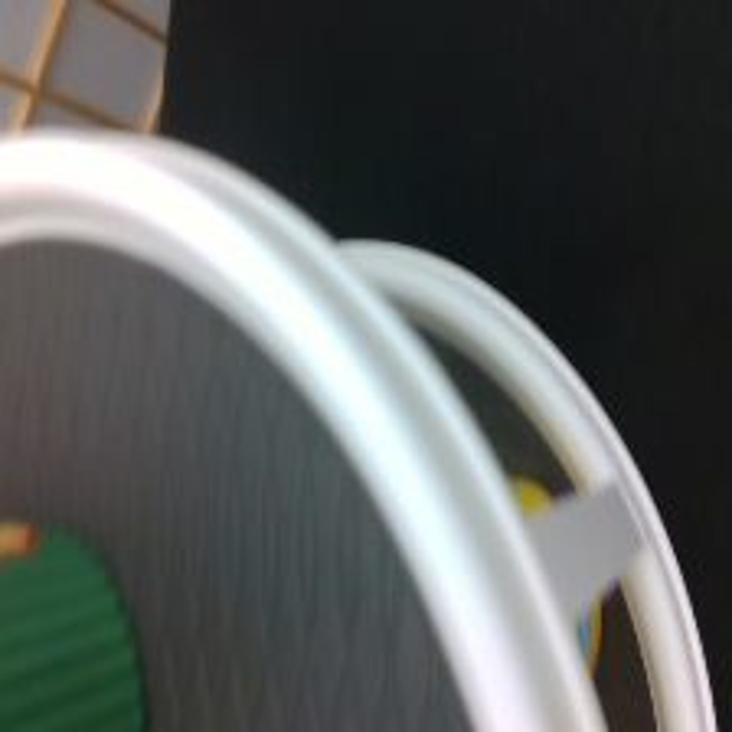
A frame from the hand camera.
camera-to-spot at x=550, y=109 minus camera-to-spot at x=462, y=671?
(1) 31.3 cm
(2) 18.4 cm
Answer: 2
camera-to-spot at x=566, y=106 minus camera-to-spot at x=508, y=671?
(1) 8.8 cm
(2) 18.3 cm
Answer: 2
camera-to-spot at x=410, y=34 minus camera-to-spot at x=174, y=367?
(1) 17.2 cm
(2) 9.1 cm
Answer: 1
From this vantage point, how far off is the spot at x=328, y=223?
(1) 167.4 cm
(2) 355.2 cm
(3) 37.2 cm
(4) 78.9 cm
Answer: 3
